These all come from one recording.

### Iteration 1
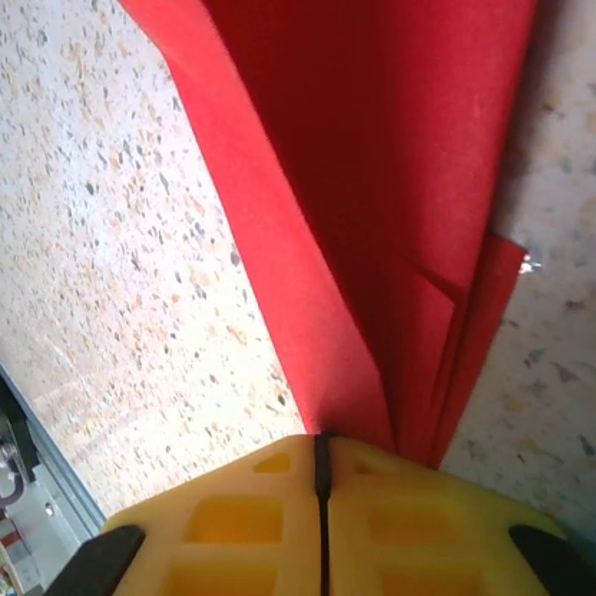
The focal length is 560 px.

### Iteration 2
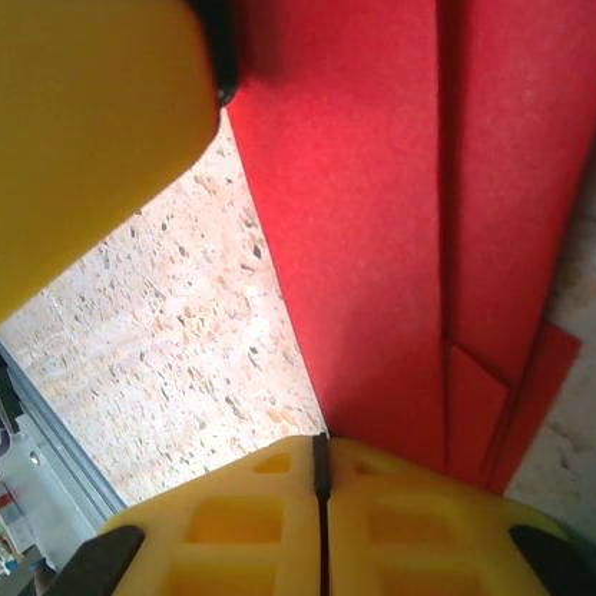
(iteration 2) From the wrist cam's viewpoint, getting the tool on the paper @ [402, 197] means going up.
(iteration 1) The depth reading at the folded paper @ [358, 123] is 6.1 cm.
